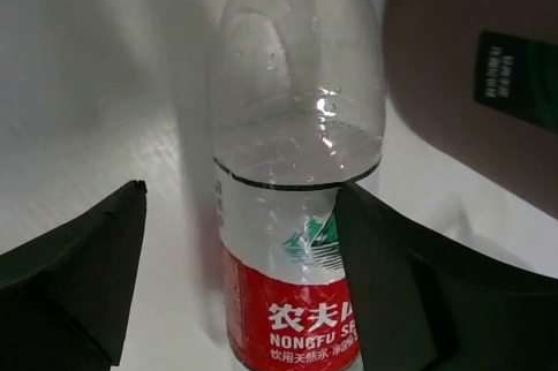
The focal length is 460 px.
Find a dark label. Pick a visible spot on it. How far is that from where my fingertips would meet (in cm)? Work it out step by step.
Where the fingertips would meet: at (239, 189), depth ~ 14.9 cm
Dark label: at (548, 85), depth ~ 13.7 cm
Ahead = object depth - fingertip depth = 13.7 - 14.9 = -1.2 cm
Right of the fingertips ~ 9.4 cm
Down from the fingertips ~ -3.3 cm
Distance = sqrt(ahead**2 + right**2 + down**2) = sqrt((-1.2)**2 + 9.4**2 + (-3.3)**2) = 10.0 cm
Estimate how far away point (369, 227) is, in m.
0.107
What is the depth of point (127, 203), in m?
0.124
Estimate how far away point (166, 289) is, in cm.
20.9
